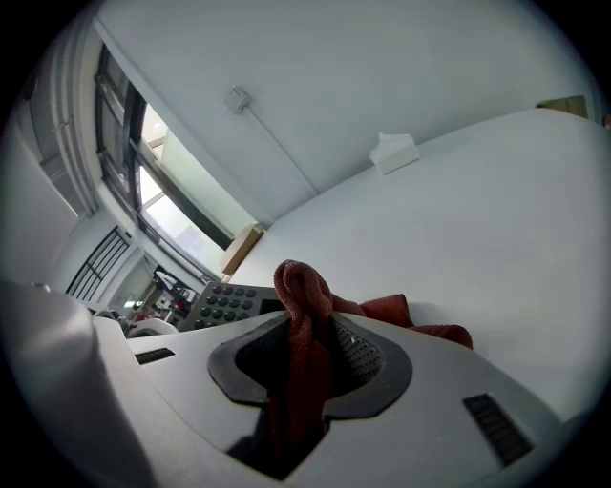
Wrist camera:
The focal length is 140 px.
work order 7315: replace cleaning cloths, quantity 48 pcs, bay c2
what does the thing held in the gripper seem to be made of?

it looks like a soft, textured woven fabric.

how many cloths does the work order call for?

48 pcs

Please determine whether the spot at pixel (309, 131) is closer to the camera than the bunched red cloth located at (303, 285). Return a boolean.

false

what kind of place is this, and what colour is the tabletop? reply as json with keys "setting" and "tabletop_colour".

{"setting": "indoor room with a window, like an office or lab", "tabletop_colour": "white"}

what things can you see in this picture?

there's a dark red cloth in a gripper, a white table, a keypad-like device with dark buttons, a white box with what looks like tissue sticking out, a window and a wall with a small fixture on it.

